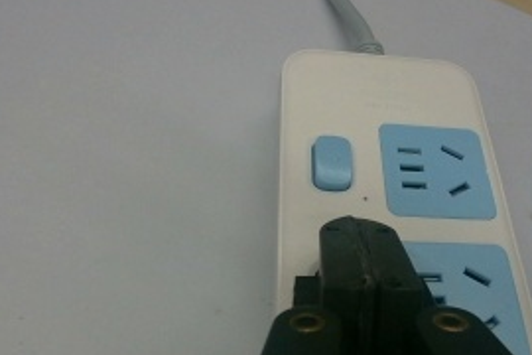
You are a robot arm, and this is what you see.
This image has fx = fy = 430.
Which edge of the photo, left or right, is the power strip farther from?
Left
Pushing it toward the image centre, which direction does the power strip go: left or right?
Left
